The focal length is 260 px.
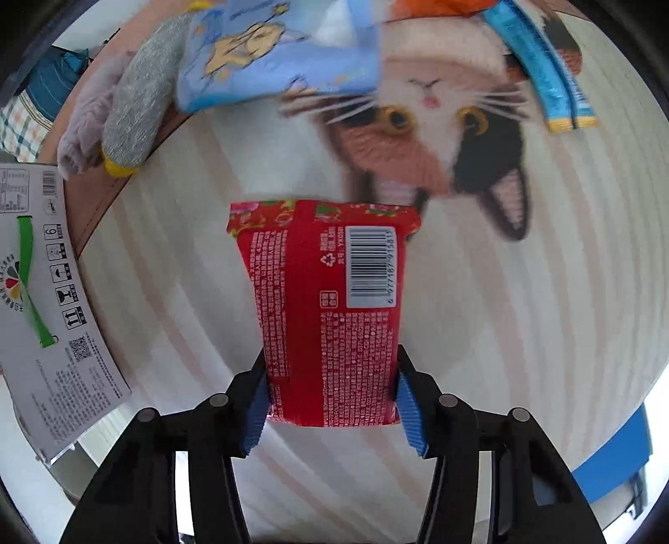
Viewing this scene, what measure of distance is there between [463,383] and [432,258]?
0.073m

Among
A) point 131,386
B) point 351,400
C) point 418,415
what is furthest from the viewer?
point 131,386

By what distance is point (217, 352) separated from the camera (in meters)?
0.140

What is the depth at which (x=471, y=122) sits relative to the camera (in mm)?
95

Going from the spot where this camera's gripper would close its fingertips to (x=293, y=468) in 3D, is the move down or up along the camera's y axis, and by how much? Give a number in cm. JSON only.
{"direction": "down", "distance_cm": 10.0}

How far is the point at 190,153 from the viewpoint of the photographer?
0.117m

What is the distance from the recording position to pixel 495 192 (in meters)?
0.101

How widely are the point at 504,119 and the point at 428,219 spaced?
7.5 cm

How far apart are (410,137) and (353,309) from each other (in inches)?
3.26

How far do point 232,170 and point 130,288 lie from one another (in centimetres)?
11.4

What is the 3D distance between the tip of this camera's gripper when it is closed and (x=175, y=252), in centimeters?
10.8

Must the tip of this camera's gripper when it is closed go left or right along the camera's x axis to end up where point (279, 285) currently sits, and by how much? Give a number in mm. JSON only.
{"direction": "left", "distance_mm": 20}

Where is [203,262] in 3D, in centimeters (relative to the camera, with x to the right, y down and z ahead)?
(-7.0, -1.2, 12.9)

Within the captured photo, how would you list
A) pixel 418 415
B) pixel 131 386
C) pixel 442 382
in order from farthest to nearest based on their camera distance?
pixel 131 386
pixel 442 382
pixel 418 415

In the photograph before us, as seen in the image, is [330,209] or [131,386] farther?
[131,386]

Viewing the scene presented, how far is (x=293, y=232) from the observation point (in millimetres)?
94

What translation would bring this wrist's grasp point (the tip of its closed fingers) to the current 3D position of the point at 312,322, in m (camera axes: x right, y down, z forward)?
(-0.009, -0.022, -0.035)

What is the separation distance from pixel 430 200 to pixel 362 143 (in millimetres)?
41

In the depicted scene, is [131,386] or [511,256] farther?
[131,386]

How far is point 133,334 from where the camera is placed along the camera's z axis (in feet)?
0.493

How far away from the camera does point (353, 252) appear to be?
9.1 centimetres

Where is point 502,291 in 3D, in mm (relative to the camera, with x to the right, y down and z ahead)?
(86, 4, 110)

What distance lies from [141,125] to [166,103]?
0.75 inches

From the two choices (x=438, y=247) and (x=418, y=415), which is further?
(x=438, y=247)

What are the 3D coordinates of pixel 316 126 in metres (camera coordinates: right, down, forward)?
(-0.007, -0.075, 0.107)

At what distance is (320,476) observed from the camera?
0.500 ft

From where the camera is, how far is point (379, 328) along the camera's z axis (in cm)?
9.4
